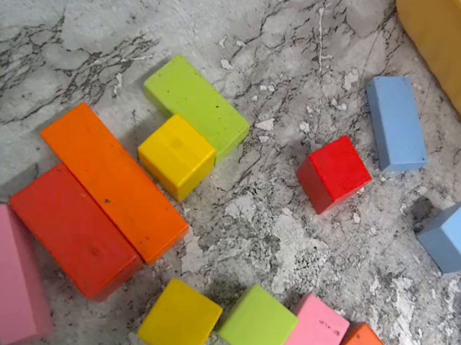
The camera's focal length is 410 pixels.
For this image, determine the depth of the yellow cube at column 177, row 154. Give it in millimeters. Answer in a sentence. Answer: The z-distance from the camera to the yellow cube at column 177, row 154 is 212 millimeters.
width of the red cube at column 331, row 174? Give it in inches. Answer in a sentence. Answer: Side to side, the width of the red cube at column 331, row 174 is about 1.4 inches.
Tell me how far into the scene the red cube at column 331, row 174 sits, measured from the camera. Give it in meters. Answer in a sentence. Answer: The red cube at column 331, row 174 has a depth from the camera of 0.229 meters.
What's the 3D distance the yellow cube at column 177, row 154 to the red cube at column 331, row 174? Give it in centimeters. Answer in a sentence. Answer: A string stretched from the yellow cube at column 177, row 154 to the red cube at column 331, row 174 would measure 8.4 centimeters.
